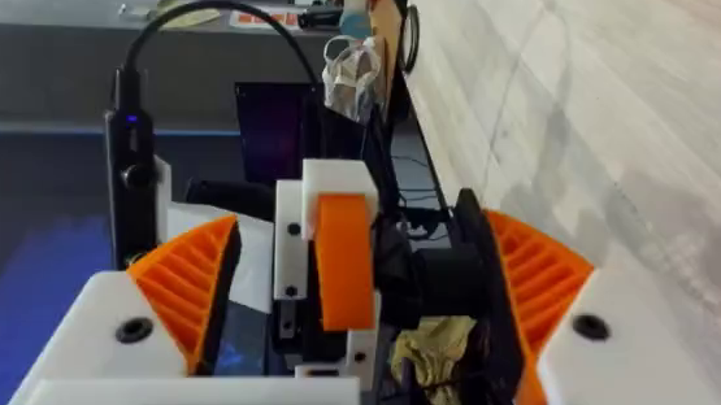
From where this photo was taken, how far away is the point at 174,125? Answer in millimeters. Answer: Close to 3008 mm.
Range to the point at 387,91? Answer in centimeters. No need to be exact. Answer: The point at 387,91 sits about 138 cm away.
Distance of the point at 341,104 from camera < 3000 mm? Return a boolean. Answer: True
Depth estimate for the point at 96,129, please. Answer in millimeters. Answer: About 2997 mm.
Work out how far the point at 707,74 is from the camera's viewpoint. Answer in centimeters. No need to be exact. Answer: About 22 cm from the camera.
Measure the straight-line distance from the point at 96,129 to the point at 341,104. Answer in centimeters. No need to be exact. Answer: Estimated: 229 cm.
